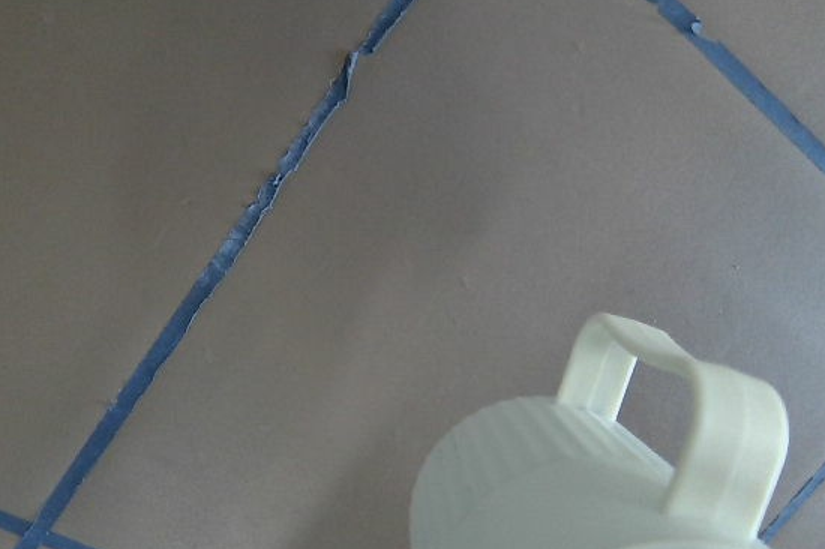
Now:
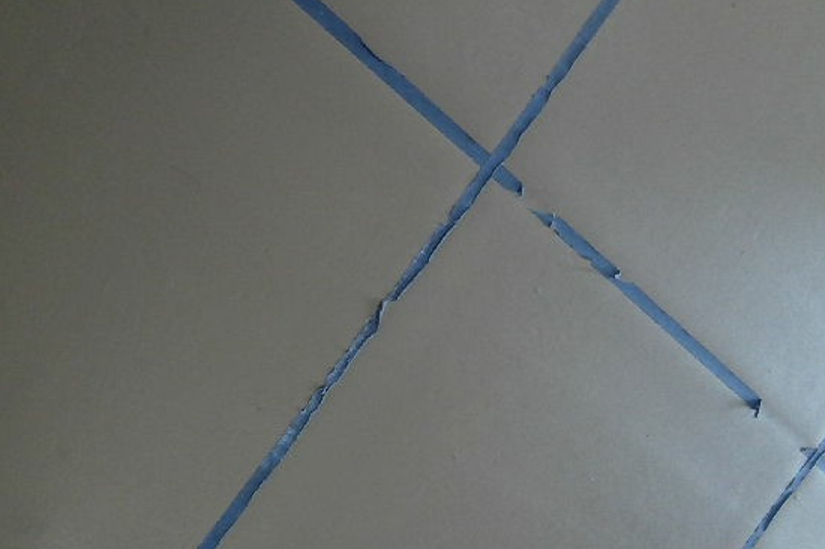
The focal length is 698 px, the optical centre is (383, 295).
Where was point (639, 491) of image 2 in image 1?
[720, 342]
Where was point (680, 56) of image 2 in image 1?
out of view
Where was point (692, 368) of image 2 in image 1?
[802, 172]
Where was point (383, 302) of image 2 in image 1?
[352, 55]
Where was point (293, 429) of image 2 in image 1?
[238, 233]
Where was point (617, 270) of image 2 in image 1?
[695, 21]
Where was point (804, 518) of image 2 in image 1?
out of view
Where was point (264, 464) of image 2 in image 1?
[204, 278]
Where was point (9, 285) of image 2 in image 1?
out of view
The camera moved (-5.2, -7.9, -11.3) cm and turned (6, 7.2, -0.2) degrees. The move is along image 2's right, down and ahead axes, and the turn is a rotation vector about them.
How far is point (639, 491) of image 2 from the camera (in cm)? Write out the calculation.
In image 1: (720, 342)
Lens distortion: small
Without the rotation = (720, 342) rotated by (-6, -7.2, 0.2) degrees = (621, 413)
Parallax in y = 413 − 491 = -78 px
Pixels from centre = 413 − 295 = 118 px
Depth = (focal length × move down − pixels from centre × move ahead) / parallax = (698 × (-7.9) − 118 × (-11.3)) / (-78) = (-5514.2 − (-1333.4)) / (-78) = -4180.8 / (-78) = 53.6 cm
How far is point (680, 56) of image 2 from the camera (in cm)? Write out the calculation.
In image 1: out of view, so can't triangulate
Depth by eye ≈ 45.2 cm
